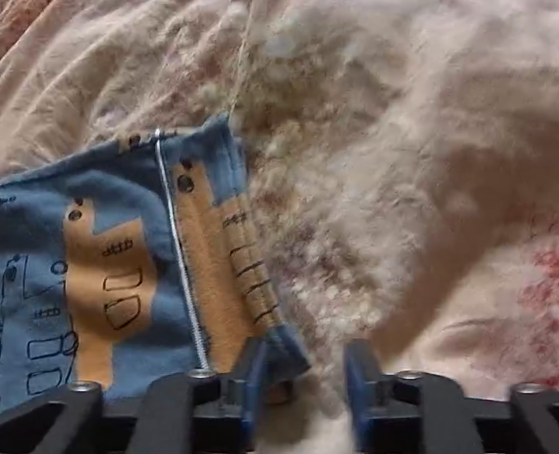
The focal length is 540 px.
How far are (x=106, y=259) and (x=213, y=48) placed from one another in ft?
0.427

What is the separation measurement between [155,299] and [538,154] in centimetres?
15.2

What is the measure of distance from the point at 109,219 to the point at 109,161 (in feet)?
0.104

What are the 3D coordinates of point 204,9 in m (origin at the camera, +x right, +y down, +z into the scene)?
(-0.048, -0.135, 0.318)

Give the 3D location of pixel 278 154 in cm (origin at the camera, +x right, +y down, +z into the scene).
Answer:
(0.0, -3.2, 23.6)

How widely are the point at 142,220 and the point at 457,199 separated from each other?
0.409 ft

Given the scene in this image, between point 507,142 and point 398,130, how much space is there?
44 millimetres

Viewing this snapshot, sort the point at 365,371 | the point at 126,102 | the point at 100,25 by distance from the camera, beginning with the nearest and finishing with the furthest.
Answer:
the point at 365,371 → the point at 126,102 → the point at 100,25

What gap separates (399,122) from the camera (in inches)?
8.42

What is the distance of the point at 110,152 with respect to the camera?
0.244m

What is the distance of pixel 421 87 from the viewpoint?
216 millimetres

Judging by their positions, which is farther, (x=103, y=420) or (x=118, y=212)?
(x=118, y=212)

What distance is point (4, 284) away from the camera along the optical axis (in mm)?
230

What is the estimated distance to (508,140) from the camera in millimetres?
189

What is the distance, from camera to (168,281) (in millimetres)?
202

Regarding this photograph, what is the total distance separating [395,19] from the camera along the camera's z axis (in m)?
0.246

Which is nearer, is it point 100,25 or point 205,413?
point 205,413

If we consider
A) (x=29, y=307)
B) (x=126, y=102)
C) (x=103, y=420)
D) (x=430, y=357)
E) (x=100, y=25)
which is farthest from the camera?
(x=100, y=25)

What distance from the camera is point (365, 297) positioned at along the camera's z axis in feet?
0.604

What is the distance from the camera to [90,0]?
35.8 centimetres

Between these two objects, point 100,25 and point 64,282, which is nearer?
point 64,282

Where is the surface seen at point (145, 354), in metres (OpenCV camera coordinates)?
(-0.049, 0.046, 0.189)
